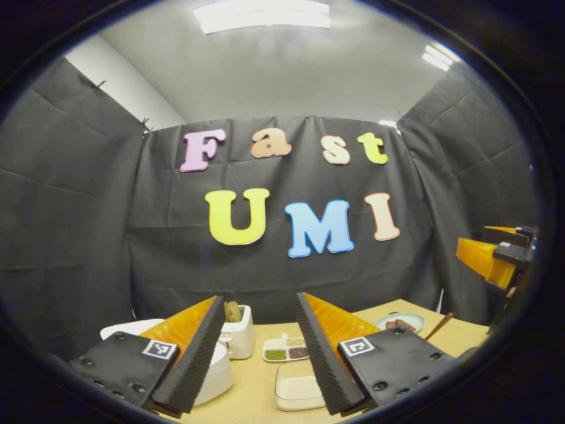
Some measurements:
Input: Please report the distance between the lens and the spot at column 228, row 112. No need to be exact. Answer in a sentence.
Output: Seen from the camera, the spot at column 228, row 112 lies at a depth of 101 inches.
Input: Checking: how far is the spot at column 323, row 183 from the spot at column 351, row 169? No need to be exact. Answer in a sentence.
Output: The distance of the spot at column 323, row 183 from the spot at column 351, row 169 is about 8 inches.
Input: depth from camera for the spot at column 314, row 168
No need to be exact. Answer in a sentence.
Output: The distance from the camera to the spot at column 314, row 168 is 42 inches.
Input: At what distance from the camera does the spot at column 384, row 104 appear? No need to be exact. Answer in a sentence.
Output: Along the camera's viewing axis, the spot at column 384, row 104 is 74 inches out.
